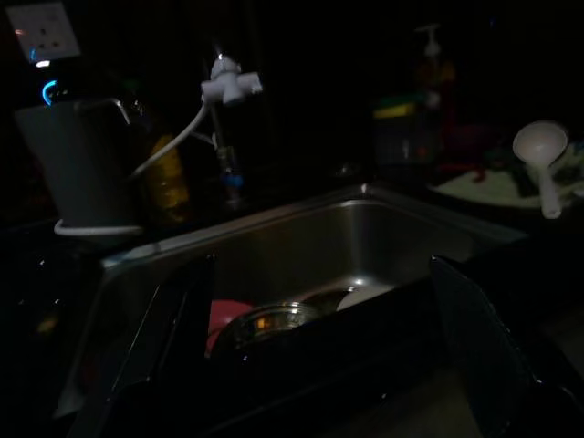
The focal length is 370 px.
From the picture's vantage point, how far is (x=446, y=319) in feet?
0.327

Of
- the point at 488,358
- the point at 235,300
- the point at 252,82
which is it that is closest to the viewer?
the point at 488,358

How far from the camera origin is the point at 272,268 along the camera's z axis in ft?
2.384

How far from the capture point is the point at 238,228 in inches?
28.11

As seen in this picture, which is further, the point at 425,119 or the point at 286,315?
the point at 425,119

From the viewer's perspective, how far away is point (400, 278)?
0.681m

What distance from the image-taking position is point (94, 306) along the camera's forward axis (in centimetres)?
53.2

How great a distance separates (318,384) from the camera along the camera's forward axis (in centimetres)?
26.9

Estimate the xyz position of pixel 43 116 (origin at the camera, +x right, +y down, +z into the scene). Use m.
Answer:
(-0.378, -0.143, 0.563)

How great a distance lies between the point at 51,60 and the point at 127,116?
0.246m

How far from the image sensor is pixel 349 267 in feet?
2.507

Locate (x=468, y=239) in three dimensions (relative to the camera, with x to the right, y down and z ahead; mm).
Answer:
(251, 41, 525)

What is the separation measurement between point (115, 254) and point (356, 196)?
473 mm

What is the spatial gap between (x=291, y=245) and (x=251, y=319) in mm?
218

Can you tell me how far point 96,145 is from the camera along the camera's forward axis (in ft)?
1.985

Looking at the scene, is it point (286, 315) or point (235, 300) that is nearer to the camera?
point (286, 315)

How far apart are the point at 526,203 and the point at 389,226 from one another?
23.6 centimetres
